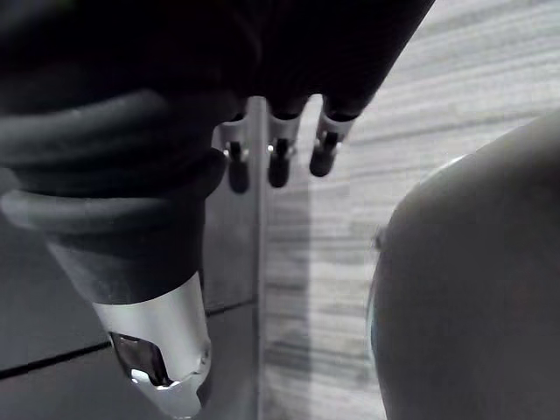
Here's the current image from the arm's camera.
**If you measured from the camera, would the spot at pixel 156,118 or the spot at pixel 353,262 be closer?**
The spot at pixel 156,118.

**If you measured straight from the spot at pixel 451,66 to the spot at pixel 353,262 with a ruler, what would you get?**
Approximately 426 mm.

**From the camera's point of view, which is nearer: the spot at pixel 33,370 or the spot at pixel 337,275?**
The spot at pixel 33,370.

